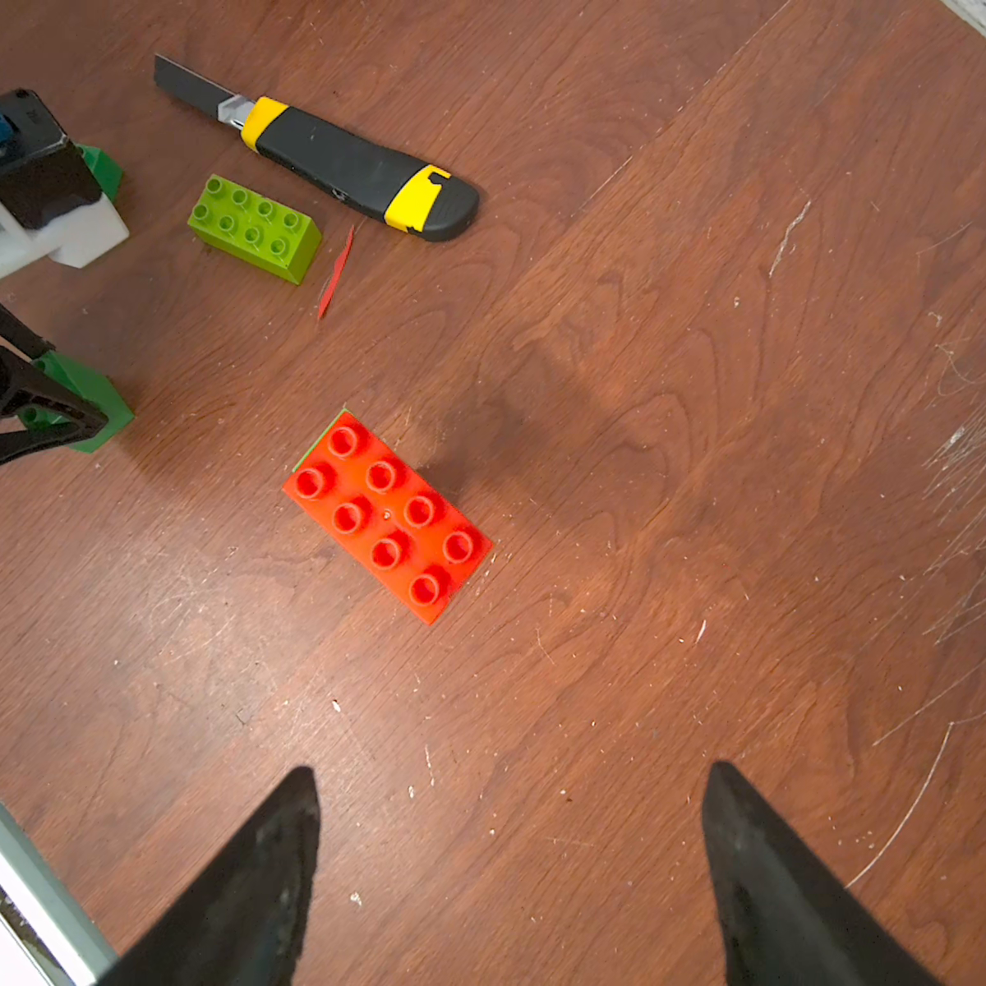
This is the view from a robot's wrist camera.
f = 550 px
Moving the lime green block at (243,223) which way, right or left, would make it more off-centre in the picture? left
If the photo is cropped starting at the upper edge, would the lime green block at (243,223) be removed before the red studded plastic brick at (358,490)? yes
